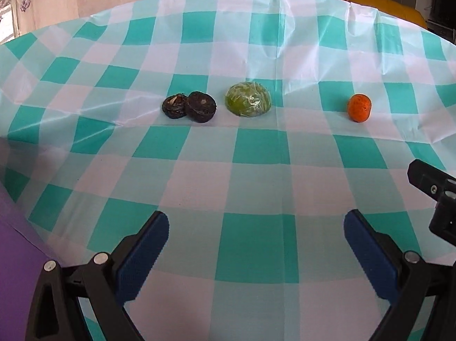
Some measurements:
I'd like the distance from the camera to the dark wrinkled fruit seen at x=201, y=107. Round it.
=> 10 in.
What does the green fruit seen at x=249, y=99 measure across? Round it.
=> 2 in.
Is the breadth of the dark wrinkled fruit seen at x=201, y=107 smaller than 3 in? (yes/no)
=> Yes.
What's the distance from my viewpoint to the small orange? Round it.
=> 10 in.
